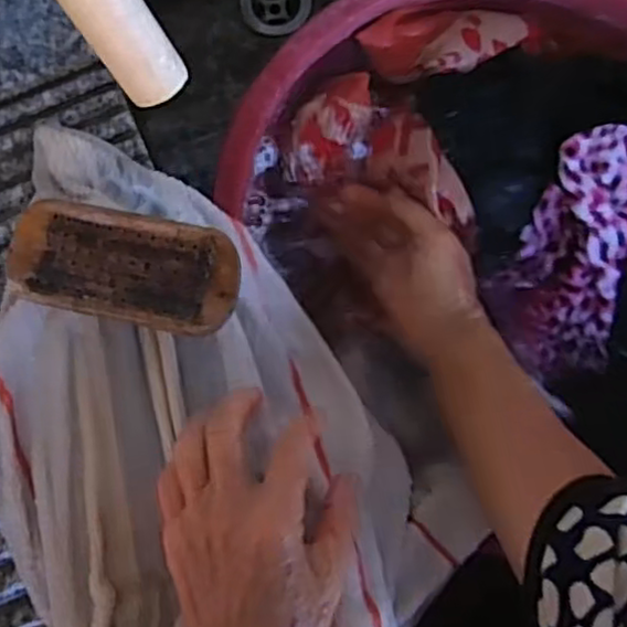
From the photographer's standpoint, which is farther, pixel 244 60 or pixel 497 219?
pixel 244 60

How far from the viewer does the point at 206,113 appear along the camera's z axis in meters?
0.585

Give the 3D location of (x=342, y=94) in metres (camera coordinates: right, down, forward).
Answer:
(0.018, -0.146, 0.498)

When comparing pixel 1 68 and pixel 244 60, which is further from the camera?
pixel 244 60

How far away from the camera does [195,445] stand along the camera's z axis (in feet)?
1.292

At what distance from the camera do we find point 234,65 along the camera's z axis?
22.96 inches

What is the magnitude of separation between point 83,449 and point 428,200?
0.265 meters

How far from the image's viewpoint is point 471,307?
1.585ft

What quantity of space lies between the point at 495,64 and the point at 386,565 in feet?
1.066

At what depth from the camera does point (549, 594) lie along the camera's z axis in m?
0.380

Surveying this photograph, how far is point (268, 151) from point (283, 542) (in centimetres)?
24.5

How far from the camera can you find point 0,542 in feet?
1.399

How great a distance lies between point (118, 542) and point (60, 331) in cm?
12.1

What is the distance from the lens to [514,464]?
433 mm

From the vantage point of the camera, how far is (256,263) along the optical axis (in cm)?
48.3

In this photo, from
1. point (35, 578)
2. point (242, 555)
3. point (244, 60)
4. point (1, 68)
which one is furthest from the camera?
point (244, 60)

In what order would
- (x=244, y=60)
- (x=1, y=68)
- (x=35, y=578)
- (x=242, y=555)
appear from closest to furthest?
(x=242, y=555) → (x=35, y=578) → (x=1, y=68) → (x=244, y=60)

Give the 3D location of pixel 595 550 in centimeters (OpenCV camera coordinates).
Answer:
(11.9, 10.0, 37.3)

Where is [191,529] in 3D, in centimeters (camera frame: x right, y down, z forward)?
(-6.2, 10.3, 38.4)

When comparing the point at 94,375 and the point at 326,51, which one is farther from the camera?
the point at 326,51

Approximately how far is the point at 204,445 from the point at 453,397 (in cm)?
15.8

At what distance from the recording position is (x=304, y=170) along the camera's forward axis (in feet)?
1.685

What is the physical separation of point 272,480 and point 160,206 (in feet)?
0.565
